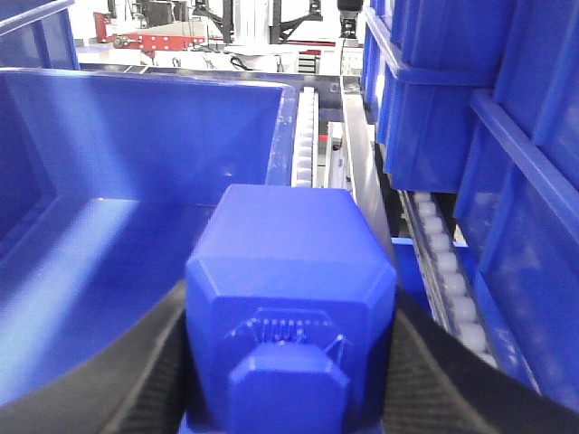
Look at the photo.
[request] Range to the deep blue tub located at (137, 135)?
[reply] Looks like 55.2 cm.
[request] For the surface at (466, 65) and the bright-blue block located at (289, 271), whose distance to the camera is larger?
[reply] The surface at (466, 65) is farther.
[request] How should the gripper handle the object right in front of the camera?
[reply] Keep a steady, gentle grip on its sides so that it doesn't slip or get crushed.
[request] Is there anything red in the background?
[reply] Yes, there is.
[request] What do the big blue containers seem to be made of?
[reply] They seem to be made of hard, smooth plastic.
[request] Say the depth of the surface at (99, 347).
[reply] Roughly 40.9 cm from the viewpoint.
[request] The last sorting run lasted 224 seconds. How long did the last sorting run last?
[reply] 224 seconds
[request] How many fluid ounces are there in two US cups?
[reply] Two US cups hold 16 US fluid ounces.
